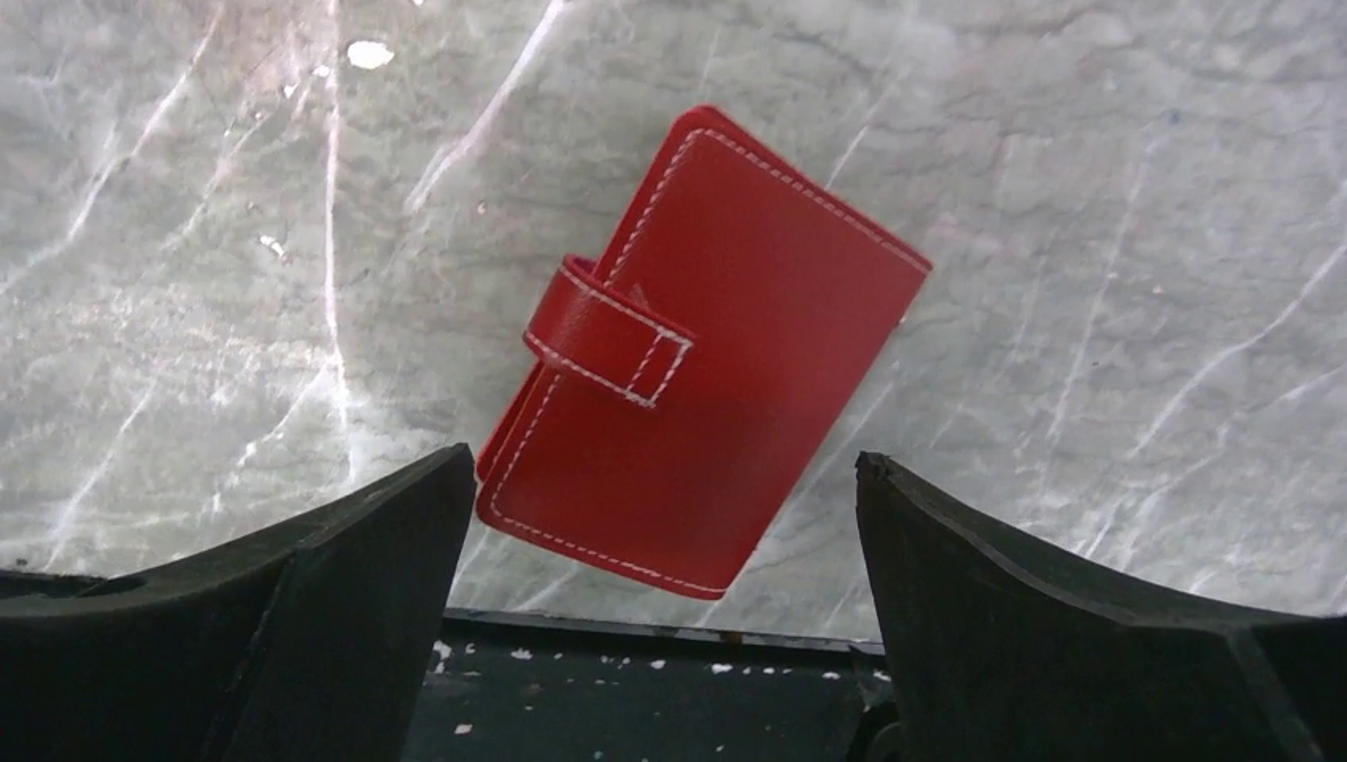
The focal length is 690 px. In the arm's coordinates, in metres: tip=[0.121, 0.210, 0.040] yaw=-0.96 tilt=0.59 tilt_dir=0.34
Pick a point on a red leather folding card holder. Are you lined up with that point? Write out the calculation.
Red leather folding card holder: pixel (704, 337)
Where the gripper would land: (652, 442)
Gap right in the image ≈ 0.011 m
Gap up in the image ≈ 0.025 m
Image right, in the arm's axes = (cos(yaw), sin(yaw)) = (cos(-0.96), sin(-0.96)) = (0.574, -0.819)
Image up, in the arm's axes = (-sin(yaw), cos(yaw)) = (0.819, 0.574)
Move = gap right * image right + gap up * image up = 0.011 * (0.574, -0.819) + 0.025 * (0.819, 0.574) = (0.027, 0.005) m
New position = tip + move = (0.121, 0.210) + (0.027, 0.005) = (0.148, 0.215) m
Length of the move = sqrt(0.027^2 + 0.005^2) = 0.027 m
Lined up (within 0.02 m)? 0.027 >= 0.02, so no
